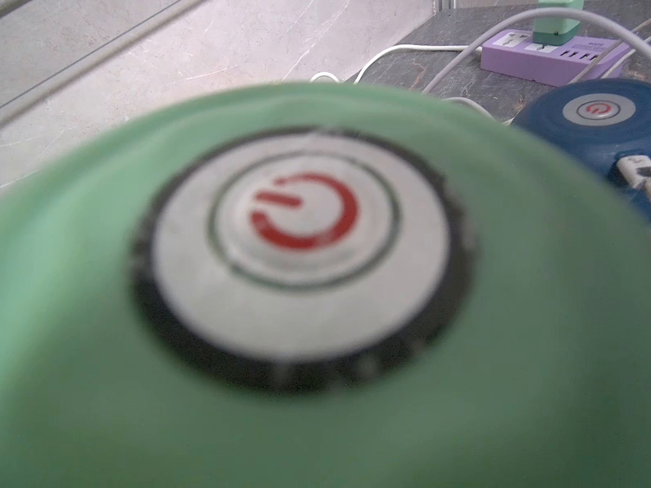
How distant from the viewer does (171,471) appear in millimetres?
65

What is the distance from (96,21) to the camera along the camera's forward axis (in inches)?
14.12

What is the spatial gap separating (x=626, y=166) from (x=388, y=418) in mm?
162

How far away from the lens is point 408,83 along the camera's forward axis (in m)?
0.45

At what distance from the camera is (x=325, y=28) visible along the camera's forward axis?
1.727 ft

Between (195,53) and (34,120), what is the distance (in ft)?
0.81

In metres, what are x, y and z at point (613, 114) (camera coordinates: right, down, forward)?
(0.152, -0.064, 0.144)

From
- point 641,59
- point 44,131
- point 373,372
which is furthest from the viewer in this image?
point 44,131

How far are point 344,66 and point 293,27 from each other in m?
0.14

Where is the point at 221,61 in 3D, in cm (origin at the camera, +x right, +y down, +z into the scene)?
(-18.1, -29.7, 45.9)

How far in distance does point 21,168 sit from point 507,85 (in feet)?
2.29

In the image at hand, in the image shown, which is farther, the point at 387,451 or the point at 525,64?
the point at 525,64

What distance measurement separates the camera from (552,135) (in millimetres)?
151

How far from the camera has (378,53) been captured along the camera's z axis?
0.56 metres

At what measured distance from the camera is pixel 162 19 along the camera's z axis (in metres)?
0.39

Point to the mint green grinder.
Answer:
(521, 337)

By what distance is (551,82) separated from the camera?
338 mm

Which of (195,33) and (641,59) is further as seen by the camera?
(195,33)
